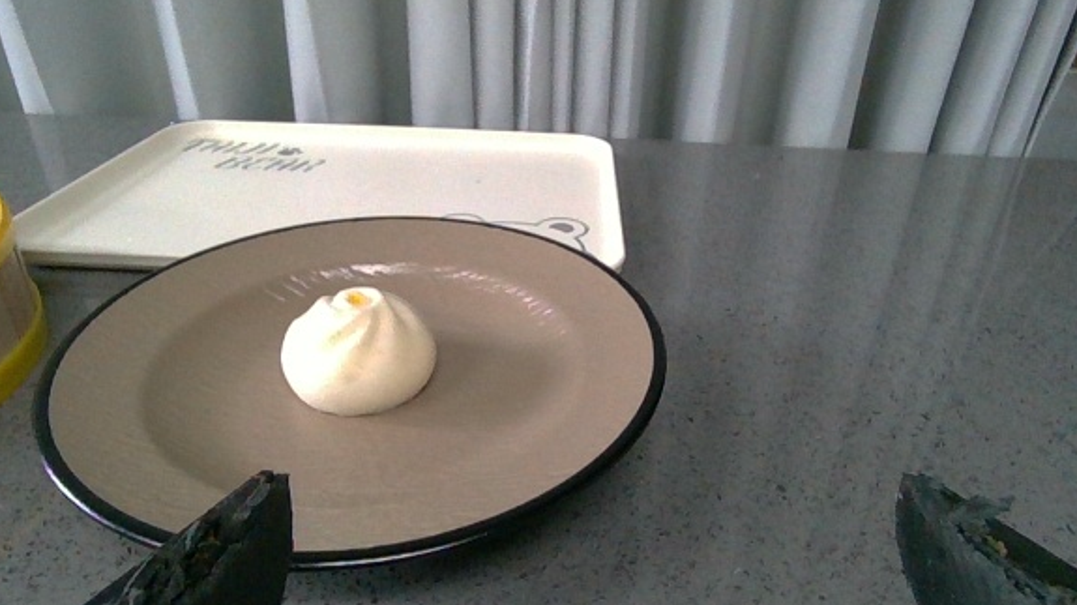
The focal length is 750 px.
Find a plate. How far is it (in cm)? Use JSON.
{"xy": [165, 401], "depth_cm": 27.4}
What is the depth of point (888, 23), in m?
0.645
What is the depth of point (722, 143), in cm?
68.9
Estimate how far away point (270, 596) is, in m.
0.094
